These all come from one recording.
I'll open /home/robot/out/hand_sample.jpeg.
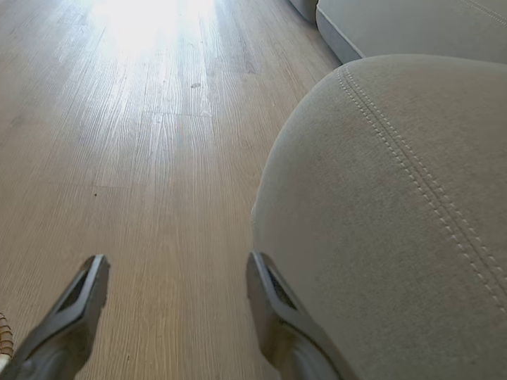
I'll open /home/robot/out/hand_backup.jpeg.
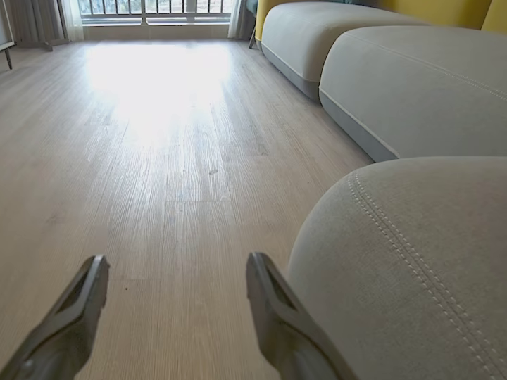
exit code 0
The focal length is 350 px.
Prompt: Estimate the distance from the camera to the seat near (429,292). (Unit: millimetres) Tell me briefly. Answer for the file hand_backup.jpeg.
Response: That's 269 mm.

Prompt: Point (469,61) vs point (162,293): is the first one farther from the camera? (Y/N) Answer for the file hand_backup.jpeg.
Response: Y

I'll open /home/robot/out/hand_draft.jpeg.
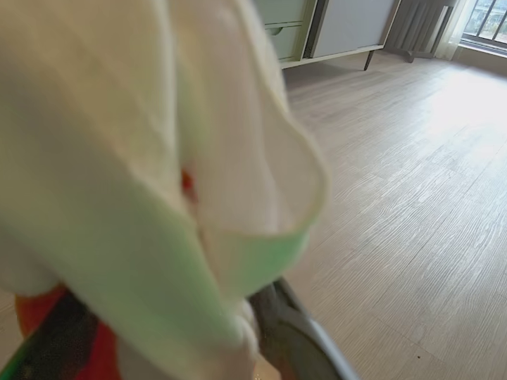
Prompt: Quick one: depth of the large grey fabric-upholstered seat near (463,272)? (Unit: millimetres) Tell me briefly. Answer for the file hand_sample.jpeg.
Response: Estimated at 201 mm.

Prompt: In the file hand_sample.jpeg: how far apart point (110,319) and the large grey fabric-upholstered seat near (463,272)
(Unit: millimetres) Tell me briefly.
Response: roughly 419 mm

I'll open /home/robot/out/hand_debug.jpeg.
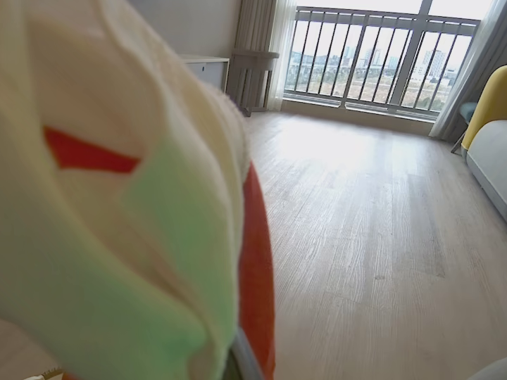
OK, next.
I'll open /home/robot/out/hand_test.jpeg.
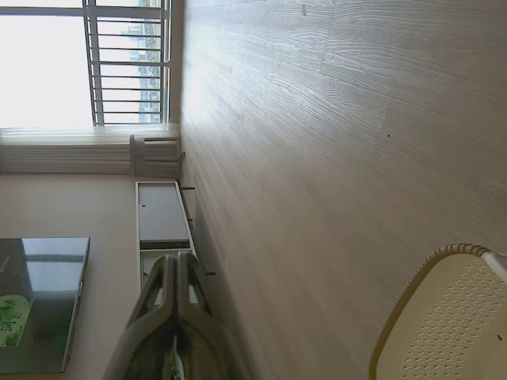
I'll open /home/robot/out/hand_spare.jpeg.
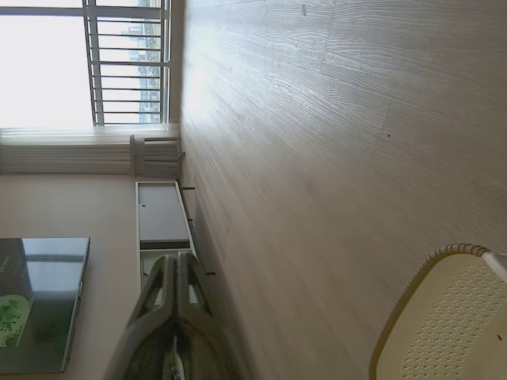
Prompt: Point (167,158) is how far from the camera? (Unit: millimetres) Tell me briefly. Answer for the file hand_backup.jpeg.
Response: It's about 1160 mm away.

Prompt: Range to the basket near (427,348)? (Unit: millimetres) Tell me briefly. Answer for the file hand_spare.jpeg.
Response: That's 504 mm.

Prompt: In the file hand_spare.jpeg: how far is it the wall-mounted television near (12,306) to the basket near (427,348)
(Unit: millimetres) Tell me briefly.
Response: They're about 2283 mm apart.

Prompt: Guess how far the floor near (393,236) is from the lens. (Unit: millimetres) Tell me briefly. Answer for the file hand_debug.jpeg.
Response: It's 1505 mm away.

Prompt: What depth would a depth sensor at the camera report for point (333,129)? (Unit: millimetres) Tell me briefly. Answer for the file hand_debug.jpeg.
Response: About 3316 mm.

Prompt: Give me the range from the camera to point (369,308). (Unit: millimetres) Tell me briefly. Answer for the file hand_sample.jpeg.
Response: Around 241 mm.

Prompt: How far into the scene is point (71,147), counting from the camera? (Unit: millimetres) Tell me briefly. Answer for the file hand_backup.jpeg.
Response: Its depth is about 1172 mm.

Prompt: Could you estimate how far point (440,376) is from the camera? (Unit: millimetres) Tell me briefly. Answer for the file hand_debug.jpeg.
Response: The camera is 861 mm from point (440,376).

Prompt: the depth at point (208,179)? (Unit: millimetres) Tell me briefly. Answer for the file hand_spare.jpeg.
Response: It's 2477 mm away.

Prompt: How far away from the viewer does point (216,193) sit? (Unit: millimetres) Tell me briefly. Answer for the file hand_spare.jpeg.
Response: It's 2227 mm away.

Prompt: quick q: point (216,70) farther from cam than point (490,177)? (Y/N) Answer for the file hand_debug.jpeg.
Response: Y

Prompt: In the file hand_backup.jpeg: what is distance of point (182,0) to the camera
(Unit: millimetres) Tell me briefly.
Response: Maybe 3585 mm.

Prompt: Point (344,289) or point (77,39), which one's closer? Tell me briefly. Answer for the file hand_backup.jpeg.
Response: Point (344,289) is closest.

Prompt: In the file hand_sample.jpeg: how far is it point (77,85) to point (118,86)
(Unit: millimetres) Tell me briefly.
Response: Estimated: 117 mm.

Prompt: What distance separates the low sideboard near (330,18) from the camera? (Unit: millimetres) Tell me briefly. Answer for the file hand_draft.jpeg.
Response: The camera is 1873 mm from the low sideboard near (330,18).

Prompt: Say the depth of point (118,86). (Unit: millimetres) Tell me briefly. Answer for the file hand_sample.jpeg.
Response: 950 mm or so.

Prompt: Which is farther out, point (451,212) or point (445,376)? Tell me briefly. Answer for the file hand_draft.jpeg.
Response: That's point (451,212).

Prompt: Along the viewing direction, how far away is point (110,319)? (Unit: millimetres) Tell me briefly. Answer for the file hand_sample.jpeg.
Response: Depth: 453 mm.

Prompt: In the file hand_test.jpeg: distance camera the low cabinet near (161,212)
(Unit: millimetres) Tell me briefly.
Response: Roughly 2388 mm.

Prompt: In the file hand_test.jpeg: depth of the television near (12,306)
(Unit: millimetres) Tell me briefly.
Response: It's 1896 mm away.

